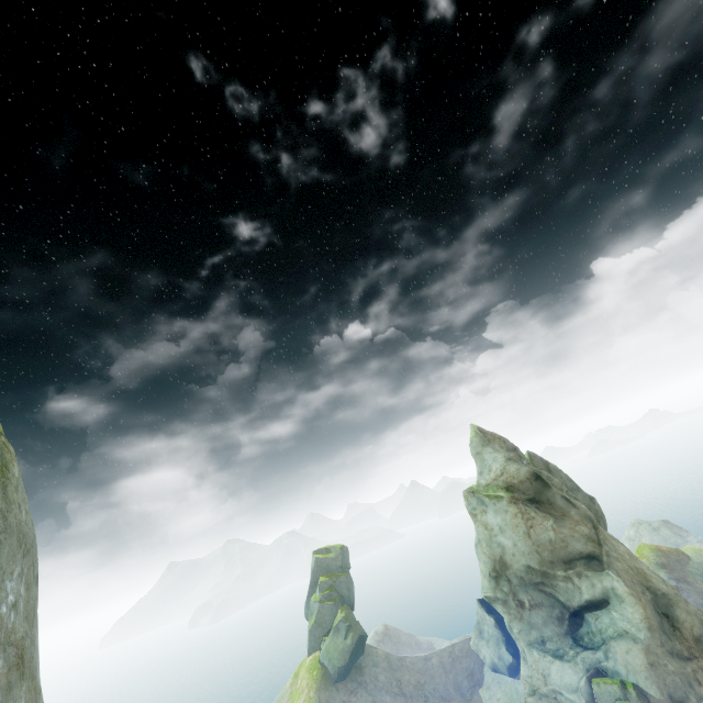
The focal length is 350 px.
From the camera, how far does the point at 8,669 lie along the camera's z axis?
1.40 m

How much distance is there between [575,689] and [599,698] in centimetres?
230

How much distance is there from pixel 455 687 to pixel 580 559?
3256 centimetres

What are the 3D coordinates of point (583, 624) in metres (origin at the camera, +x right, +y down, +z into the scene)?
(21.15, 24.85, 32.00)

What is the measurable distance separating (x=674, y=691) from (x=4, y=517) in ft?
137

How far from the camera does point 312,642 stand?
57062 millimetres

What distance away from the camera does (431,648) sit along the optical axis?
69188 millimetres

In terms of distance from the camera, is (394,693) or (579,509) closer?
(579,509)

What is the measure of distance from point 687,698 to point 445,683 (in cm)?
3557

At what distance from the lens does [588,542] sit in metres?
33.9

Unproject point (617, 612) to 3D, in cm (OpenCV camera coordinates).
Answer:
(2279, 2232, 3008)

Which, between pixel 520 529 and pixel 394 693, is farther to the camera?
pixel 394 693

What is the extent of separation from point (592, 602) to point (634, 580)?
13.5 feet

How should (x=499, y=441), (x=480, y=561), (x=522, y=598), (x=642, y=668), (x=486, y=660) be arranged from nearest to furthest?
1. (x=642, y=668)
2. (x=522, y=598)
3. (x=480, y=561)
4. (x=499, y=441)
5. (x=486, y=660)

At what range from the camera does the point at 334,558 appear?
6344 centimetres

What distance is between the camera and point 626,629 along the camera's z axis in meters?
29.0

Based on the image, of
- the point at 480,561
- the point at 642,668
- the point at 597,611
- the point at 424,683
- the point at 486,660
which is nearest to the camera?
the point at 642,668

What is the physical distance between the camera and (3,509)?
5.30 ft

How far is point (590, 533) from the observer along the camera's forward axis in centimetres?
3434

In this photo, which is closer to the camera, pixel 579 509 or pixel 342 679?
pixel 579 509

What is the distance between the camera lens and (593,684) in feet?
87.3

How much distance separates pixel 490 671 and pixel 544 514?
29.5 metres

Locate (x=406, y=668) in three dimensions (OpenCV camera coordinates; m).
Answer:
(8.42, 48.12, 53.38)
